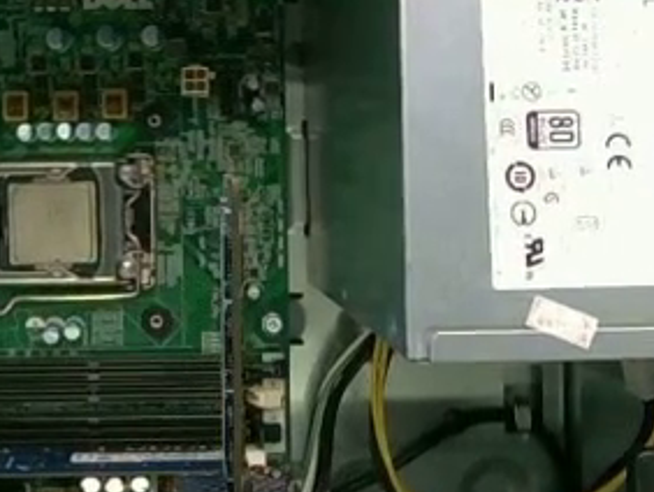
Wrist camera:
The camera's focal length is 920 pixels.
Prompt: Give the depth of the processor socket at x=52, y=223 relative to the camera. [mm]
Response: 330 mm

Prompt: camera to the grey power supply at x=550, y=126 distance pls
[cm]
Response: 21.6 cm

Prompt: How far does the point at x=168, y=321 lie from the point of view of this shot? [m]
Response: 0.344 m

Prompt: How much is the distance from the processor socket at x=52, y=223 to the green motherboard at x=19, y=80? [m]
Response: 0.055 m

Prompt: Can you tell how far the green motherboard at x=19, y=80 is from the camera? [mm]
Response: 328 mm

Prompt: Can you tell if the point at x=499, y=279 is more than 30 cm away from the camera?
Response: no

